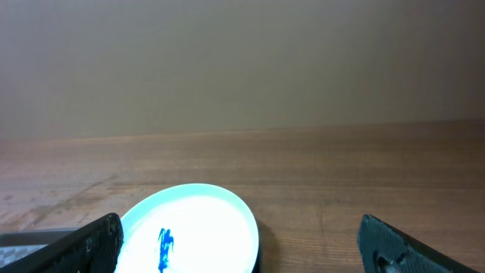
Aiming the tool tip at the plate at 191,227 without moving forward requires 2.6 in left and 6.8 in down.
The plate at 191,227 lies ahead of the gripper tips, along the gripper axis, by 6.7 in.
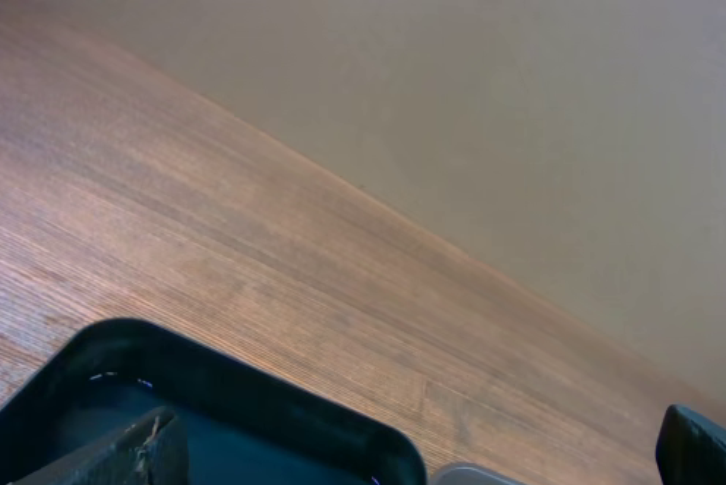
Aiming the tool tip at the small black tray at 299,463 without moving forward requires 2.7 in left and 5.7 in down.
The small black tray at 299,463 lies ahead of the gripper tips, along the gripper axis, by 4.7 in.
